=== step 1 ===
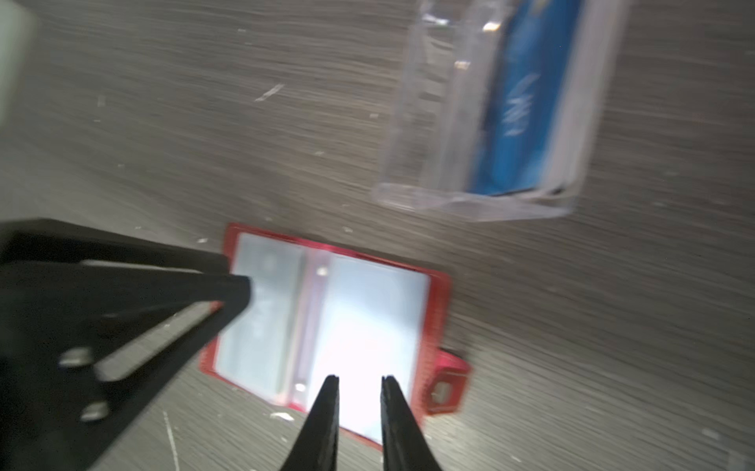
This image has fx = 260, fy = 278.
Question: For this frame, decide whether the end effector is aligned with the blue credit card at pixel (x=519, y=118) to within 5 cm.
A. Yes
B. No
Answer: B. No

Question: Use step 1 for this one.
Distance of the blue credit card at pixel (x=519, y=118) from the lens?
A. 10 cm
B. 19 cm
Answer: A. 10 cm

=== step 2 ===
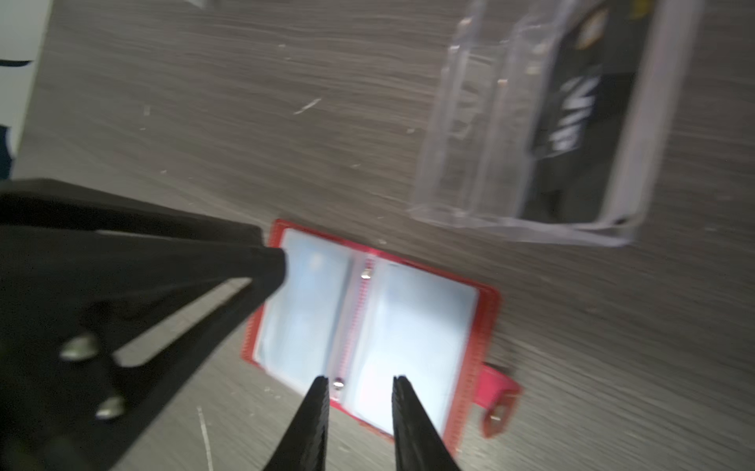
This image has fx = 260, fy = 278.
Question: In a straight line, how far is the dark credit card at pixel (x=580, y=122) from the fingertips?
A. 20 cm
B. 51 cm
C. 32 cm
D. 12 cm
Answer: D. 12 cm

